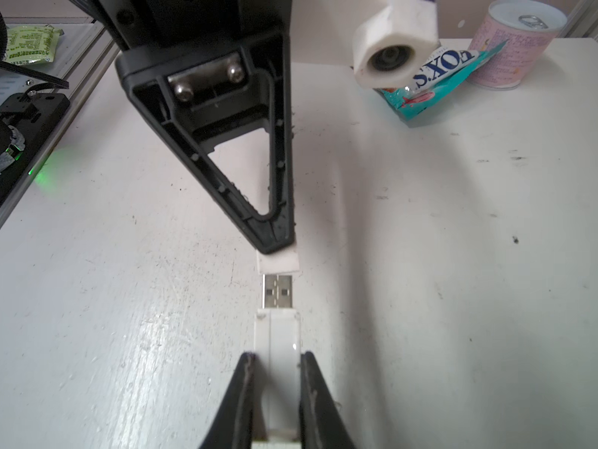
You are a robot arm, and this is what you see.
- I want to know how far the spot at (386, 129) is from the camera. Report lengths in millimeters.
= 285
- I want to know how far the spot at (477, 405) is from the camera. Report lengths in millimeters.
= 164
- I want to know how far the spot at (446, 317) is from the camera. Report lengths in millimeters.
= 189
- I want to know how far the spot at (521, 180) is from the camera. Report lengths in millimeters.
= 258
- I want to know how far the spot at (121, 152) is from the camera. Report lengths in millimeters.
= 251
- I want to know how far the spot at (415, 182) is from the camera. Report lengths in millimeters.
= 250
